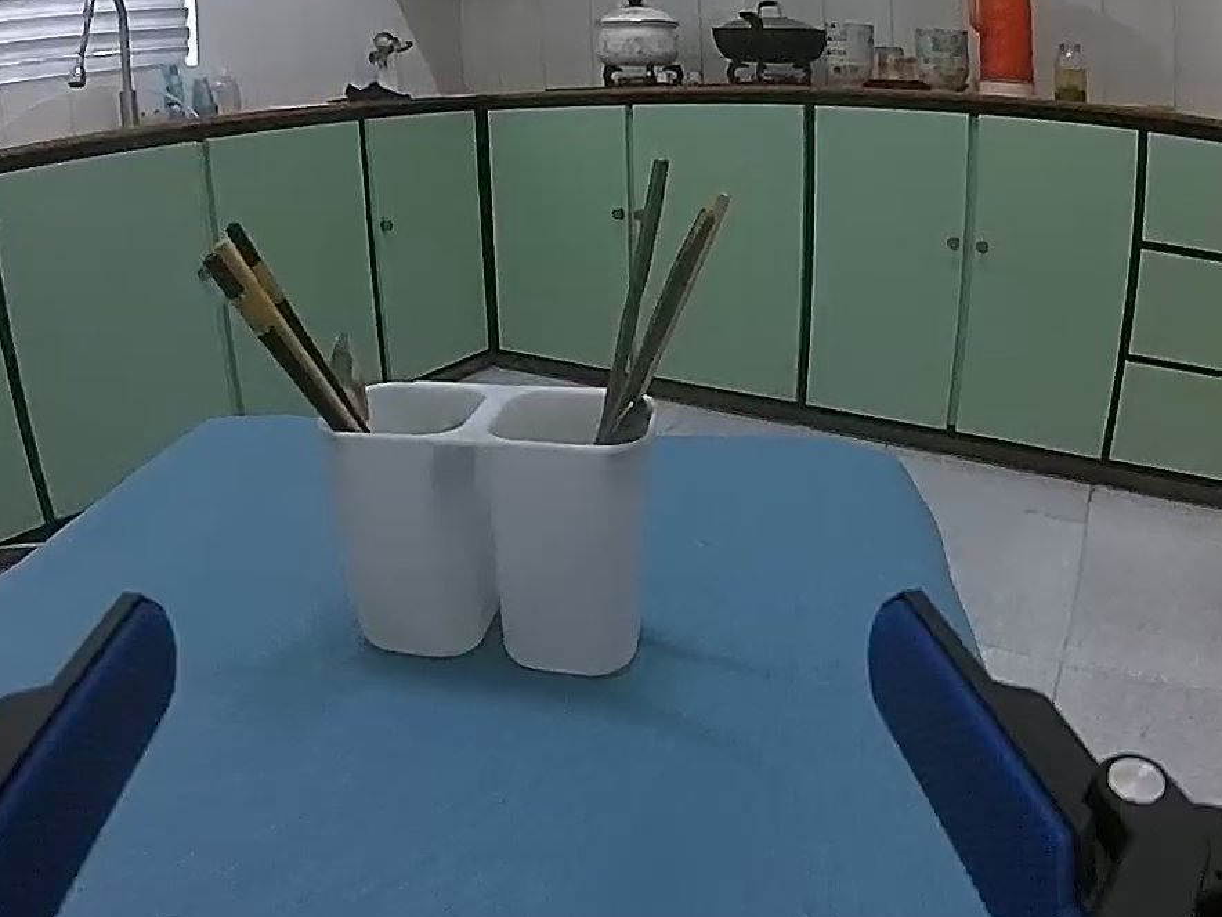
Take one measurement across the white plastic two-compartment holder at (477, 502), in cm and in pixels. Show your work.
Actual size ≈ 14.0 cm
Edges: (336, 513), (641, 535)
Apparent size = √((641 - 336)² + (535 - 513)²) = 306 px
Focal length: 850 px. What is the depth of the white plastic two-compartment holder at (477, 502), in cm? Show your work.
Distance from the camera = focal length · actual size / apparent size = 850 · 14.0 / 306 = 38.9 cm
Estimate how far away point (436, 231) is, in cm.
220.1
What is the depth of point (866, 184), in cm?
166.4
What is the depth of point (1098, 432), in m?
1.47
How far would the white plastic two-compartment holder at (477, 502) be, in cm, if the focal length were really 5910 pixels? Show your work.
Distance from the camera = focal length · actual size / apparent size = 5910 · 14.0 / 306 = 270.4 cm
